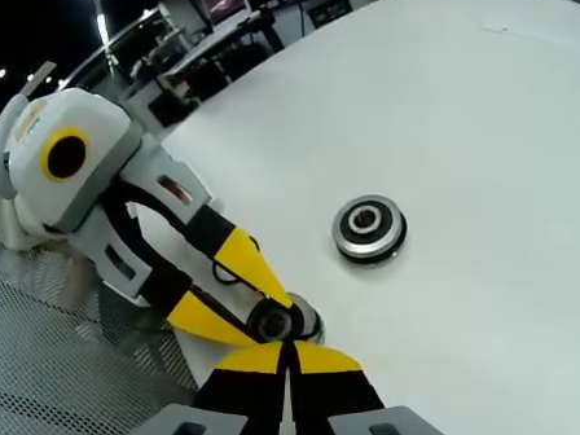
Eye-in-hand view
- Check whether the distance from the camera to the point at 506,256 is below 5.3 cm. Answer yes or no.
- No
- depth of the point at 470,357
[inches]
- About 3.8 in
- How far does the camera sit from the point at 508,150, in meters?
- About 0.151 m
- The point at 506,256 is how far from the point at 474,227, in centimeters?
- About 2.8 cm
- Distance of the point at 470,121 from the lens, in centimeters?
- About 18.5 cm
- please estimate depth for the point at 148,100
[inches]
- About 126.7 in
